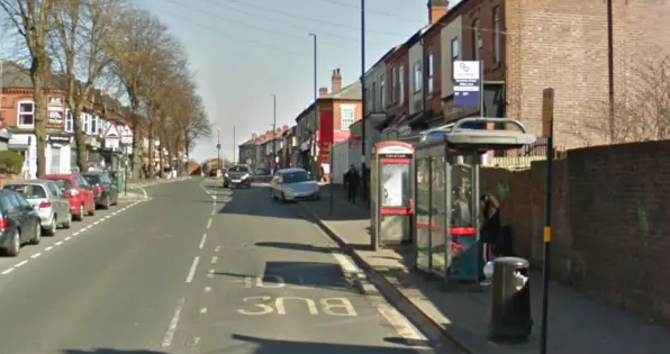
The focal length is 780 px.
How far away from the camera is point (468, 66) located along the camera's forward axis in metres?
20.1

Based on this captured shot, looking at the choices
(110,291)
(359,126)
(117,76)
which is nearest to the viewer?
(110,291)

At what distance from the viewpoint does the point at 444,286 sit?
12.3 m

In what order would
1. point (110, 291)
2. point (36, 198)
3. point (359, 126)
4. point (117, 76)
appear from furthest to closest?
point (117, 76) → point (359, 126) → point (36, 198) → point (110, 291)

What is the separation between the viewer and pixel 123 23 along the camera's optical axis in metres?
44.3

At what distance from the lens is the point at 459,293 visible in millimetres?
11824

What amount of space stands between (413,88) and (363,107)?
4430 millimetres

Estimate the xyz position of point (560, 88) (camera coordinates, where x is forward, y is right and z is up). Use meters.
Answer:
(23.29, 6.78, 2.67)

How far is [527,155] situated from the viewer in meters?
21.1

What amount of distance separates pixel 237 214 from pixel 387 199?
13.0m

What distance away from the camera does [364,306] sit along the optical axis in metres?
11.2

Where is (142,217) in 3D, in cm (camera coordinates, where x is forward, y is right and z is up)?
(2801, -695, -146)

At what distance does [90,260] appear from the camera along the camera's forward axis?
52.7 ft

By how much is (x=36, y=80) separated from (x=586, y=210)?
1088 inches

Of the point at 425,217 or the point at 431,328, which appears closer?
the point at 431,328

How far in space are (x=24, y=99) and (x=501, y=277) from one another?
56791 mm

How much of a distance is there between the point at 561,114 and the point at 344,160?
34906 mm

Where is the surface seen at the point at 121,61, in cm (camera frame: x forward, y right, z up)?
(4286, -1175, 639)

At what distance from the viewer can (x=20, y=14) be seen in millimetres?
31855

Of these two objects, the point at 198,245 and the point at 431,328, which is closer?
the point at 431,328

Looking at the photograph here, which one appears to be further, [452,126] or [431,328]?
[452,126]

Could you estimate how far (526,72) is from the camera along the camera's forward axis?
908 inches

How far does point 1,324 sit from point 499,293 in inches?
235
